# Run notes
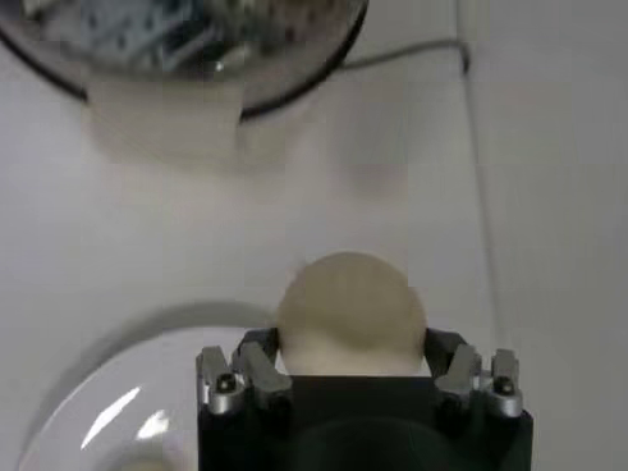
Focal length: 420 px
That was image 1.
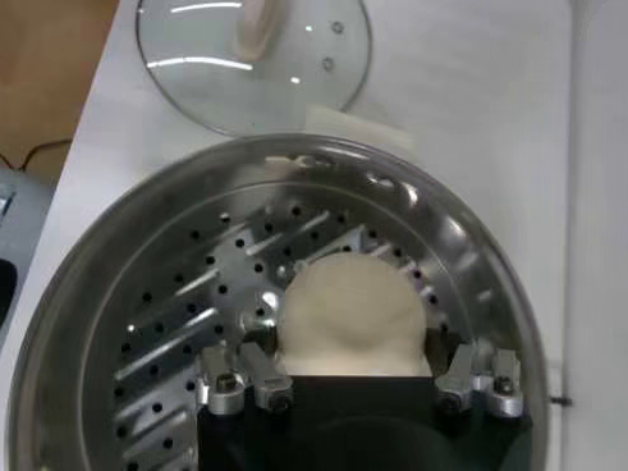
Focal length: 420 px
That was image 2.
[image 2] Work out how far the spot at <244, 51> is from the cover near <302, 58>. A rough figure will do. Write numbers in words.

Three inches.

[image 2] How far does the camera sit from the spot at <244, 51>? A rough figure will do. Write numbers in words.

Nineteen inches.

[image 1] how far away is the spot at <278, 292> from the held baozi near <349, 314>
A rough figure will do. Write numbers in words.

Eleven inches.

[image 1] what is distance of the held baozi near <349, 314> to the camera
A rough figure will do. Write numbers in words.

Eight inches.

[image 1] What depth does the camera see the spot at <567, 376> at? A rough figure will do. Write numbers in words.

Fourteen inches.

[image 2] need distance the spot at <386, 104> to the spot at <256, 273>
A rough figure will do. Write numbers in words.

Eleven inches.

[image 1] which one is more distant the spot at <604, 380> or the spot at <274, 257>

The spot at <274, 257>.

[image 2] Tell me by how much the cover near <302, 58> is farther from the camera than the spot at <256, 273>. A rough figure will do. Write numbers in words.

Seven inches.

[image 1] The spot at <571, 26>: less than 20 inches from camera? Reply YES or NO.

YES.

